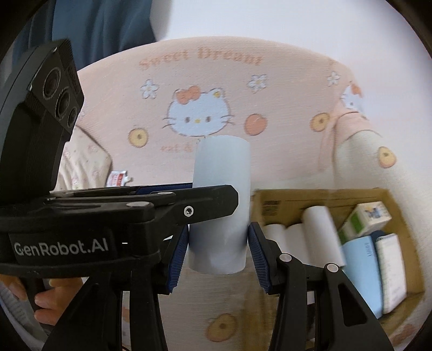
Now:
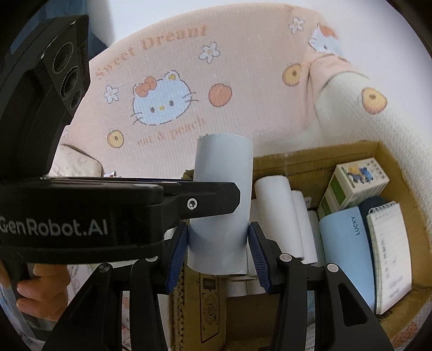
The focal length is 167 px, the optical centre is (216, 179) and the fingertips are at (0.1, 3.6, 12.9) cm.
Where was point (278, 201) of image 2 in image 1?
[324, 227]
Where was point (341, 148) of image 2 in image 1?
[360, 191]
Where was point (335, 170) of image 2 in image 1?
[356, 208]
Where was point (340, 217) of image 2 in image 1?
[357, 243]
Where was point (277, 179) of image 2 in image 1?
[323, 209]
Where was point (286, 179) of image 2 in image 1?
[328, 209]
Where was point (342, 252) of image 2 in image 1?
[358, 268]
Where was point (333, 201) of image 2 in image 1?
[351, 231]
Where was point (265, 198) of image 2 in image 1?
[314, 224]
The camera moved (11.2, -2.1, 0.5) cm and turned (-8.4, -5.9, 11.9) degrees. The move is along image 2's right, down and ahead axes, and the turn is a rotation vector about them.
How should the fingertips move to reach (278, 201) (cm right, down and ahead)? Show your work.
Same point in image 1: (324, 227)
Lens distortion: too large to triangulate
Depth by eye ~ 17.8 cm
Right of the camera ~ 7.0 cm
Down from the camera ~ 2.5 cm
From the fingertips = (right, down, depth) - fingertips = (7.0, 2.5, 17.8) - (0.1, 3.6, 12.9) = (6.9, -1.1, 4.9) cm
Would the fingertips close on that exact spot? no
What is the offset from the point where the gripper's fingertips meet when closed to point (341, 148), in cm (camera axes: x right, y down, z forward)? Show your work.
Same point in image 1: (360, 191)
Lens distortion: too large to triangulate
Depth by eye ~ 17.8 cm
Right of the camera ~ 17.4 cm
Down from the camera ~ -4.4 cm
From the fingertips = (right, down, depth) - fingertips = (17.4, -4.4, 17.8) - (0.1, 3.6, 12.9) = (17.3, -8.0, 4.9) cm
Would the fingertips close on that exact spot? no
